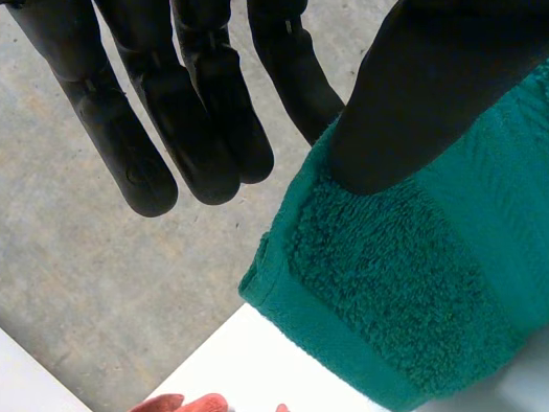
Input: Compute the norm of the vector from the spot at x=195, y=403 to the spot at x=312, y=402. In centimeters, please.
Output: 12.1
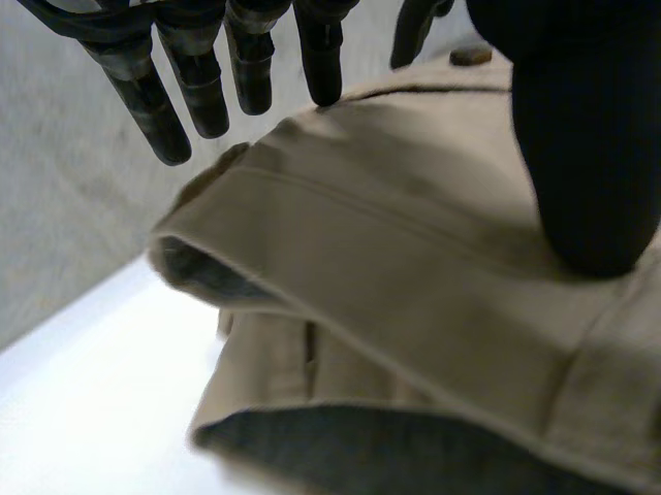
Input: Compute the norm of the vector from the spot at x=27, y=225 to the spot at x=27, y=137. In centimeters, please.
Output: 10.9
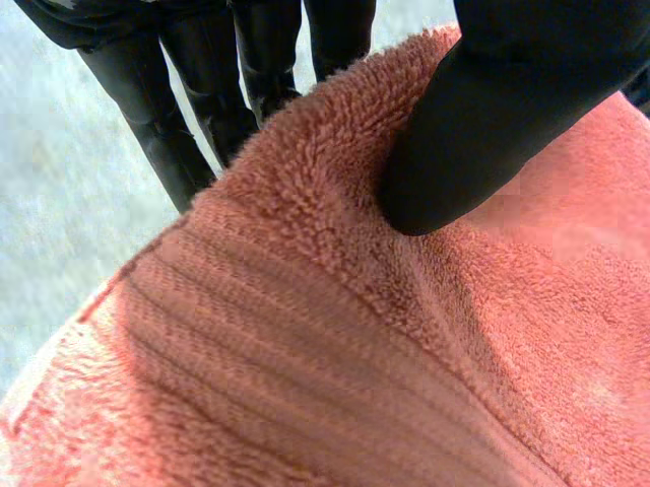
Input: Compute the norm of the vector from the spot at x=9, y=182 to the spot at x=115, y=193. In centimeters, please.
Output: 13.9
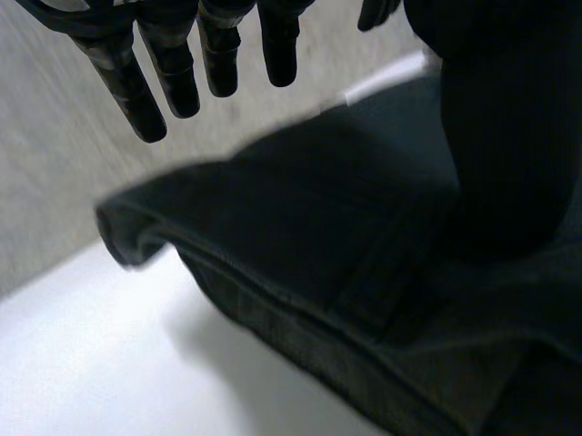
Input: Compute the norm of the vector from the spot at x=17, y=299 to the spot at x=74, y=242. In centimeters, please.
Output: 11.0
